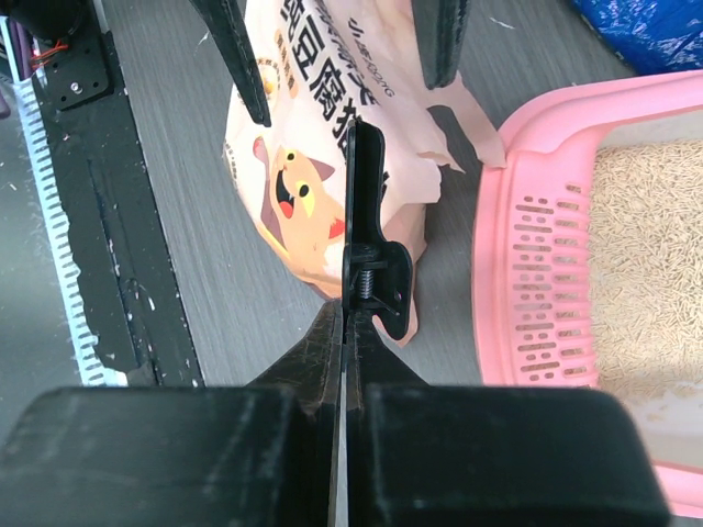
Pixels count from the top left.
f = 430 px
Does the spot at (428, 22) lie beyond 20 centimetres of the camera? No
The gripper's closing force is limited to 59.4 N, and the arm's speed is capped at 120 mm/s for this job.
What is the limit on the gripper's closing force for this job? 59.4 N
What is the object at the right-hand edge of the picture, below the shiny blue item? It is a pink plastic container with slotted sides, filled with pale pellets.
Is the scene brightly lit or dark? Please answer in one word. Bright
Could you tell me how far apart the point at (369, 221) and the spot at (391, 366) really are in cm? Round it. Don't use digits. Seven centimetres
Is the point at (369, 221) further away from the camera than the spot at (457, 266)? No
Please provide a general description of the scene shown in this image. A black gripper extends over a grey surface toward a pale pink bag printed with Chinese characters and a cartoon animal. To the right is a pink plastic container with slotted sides that holds pale, pellet-like material. A black strip with a light-coloured toothed edge lies on the left, and part of a shiny blue item is visible in the upper right corner.
